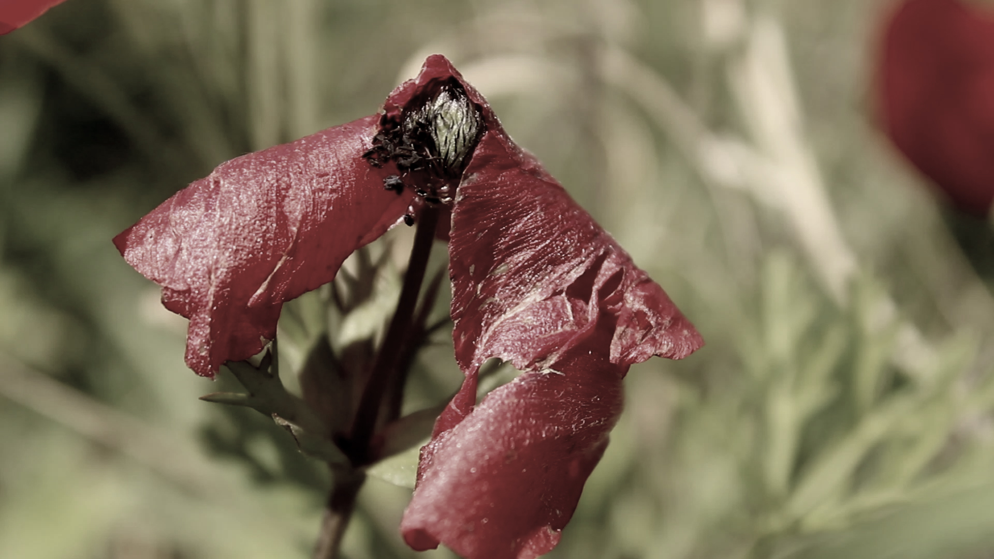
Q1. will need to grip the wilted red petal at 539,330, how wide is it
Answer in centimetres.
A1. 2.0

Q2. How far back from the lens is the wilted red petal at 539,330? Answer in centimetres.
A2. 10.9

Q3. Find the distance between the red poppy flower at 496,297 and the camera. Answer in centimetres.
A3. 11.0

